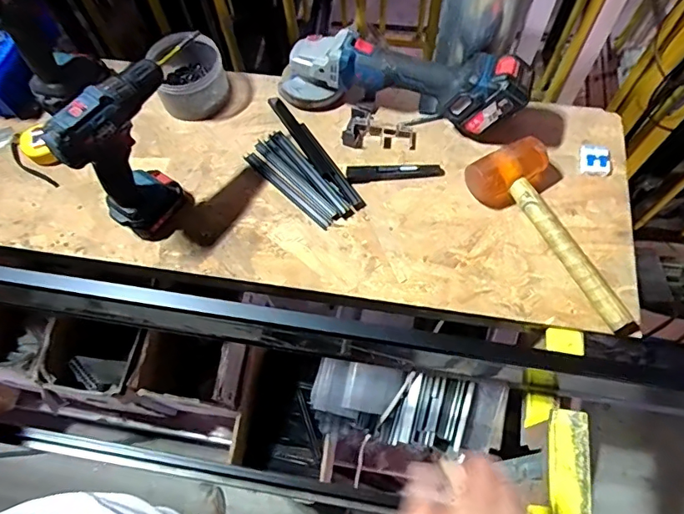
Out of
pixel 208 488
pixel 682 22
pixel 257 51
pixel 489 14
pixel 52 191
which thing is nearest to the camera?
pixel 489 14

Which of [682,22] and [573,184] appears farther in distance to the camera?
[682,22]

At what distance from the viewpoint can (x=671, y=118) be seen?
104.0 centimetres

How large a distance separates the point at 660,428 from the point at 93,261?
1562mm

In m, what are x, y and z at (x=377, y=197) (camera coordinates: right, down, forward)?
(0.053, -0.089, 0.738)

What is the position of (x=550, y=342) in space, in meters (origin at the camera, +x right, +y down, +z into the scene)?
(0.271, 0.111, 0.639)

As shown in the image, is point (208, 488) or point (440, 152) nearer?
point (440, 152)

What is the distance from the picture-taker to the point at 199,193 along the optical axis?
2.507 ft

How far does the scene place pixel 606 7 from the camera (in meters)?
0.96

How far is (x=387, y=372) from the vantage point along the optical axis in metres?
1.02

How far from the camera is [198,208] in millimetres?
742

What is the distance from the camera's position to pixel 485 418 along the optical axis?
1.00 meters

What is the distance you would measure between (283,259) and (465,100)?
348mm

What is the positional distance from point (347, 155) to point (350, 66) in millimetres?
131

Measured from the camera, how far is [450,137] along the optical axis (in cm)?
77.0

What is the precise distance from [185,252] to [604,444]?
4.427 feet

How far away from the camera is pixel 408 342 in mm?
633

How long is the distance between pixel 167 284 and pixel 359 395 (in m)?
0.50

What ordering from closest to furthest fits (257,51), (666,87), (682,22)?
(682,22) < (666,87) < (257,51)

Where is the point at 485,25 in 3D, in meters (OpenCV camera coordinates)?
(0.205, -0.332, 0.708)

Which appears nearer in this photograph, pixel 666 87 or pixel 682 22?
pixel 682 22

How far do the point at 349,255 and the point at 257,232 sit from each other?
141 millimetres

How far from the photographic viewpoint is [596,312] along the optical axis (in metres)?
0.64
